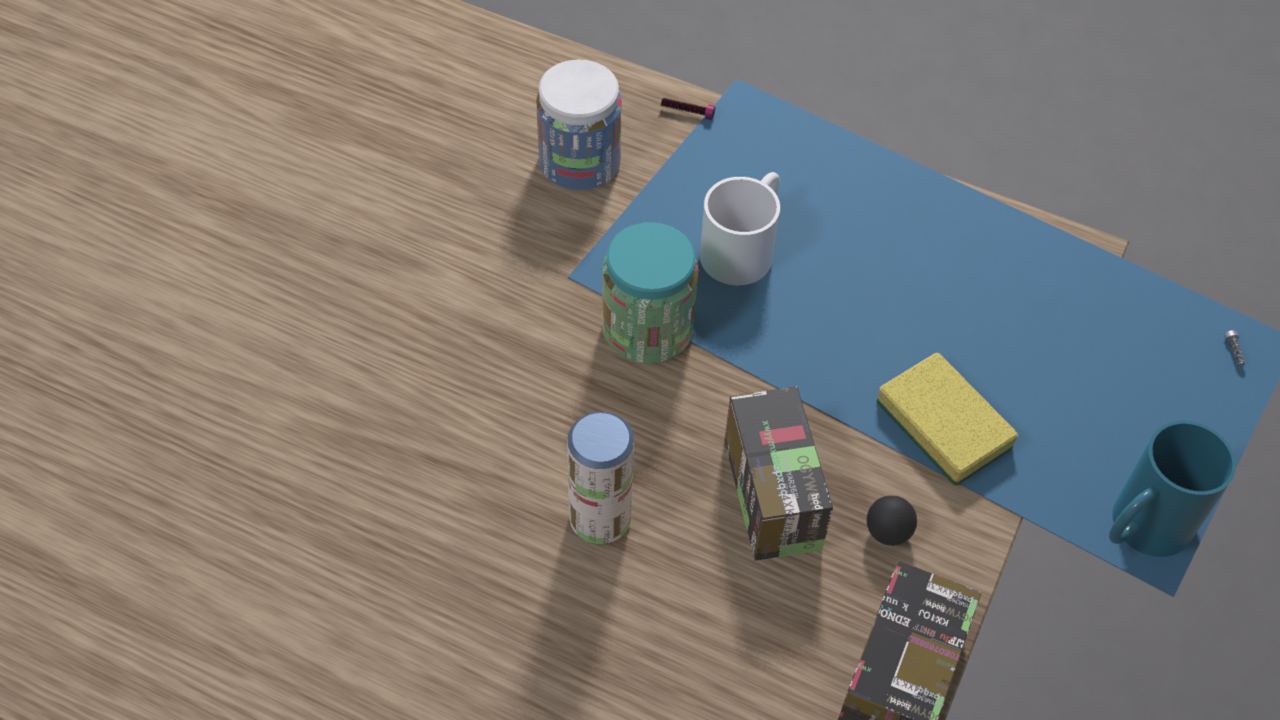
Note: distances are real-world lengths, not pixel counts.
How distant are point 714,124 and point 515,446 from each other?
1.427 ft

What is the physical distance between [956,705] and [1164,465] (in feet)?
3.25

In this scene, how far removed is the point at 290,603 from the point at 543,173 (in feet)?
1.67

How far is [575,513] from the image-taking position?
128.4cm

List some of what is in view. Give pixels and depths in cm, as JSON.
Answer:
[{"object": "jar", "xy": [579, 124], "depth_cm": 145.9}, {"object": "box", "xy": [777, 473], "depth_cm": 127.0}]

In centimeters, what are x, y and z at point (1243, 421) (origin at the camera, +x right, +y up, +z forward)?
(54.8, -5.6, 139.8)

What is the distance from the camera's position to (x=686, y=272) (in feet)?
4.40

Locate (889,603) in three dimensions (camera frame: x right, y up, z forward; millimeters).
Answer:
(195, -190, 1203)

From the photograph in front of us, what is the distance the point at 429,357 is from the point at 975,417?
1.632 ft

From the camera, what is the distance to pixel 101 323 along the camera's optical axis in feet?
4.70

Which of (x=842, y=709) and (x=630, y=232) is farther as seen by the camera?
(x=630, y=232)

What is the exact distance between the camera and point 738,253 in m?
1.43

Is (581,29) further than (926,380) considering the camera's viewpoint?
Yes

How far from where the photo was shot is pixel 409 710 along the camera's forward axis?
1224mm

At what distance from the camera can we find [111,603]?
1.27 metres

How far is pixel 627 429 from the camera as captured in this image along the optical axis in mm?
1221

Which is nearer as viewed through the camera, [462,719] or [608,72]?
[462,719]

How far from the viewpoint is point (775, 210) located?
1.44 metres
